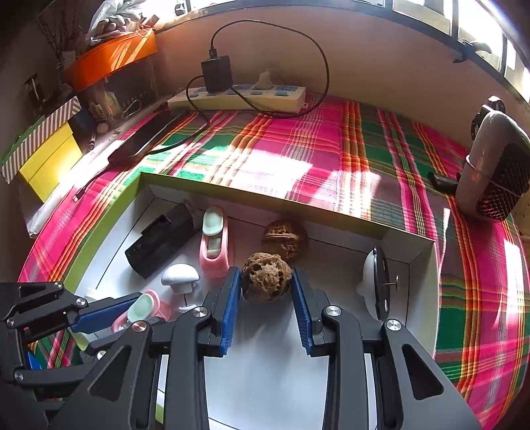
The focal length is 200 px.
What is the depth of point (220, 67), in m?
0.27
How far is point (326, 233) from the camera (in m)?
0.13
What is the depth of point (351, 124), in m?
0.26
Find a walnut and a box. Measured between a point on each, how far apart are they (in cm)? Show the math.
Walnut: at (267, 275), depth ≈ 10.5 cm
Box: at (265, 372), depth ≈ 9.6 cm
Offset in the image plane ≈ 6.1 cm
Depth offset = 10.5 - 9.6 = 0.9 cm
Total distance = sqrt(offset in the image plane^2 + depth offset^2) = sqrt(6.1^2 + 0.9^2) = 6.2 cm
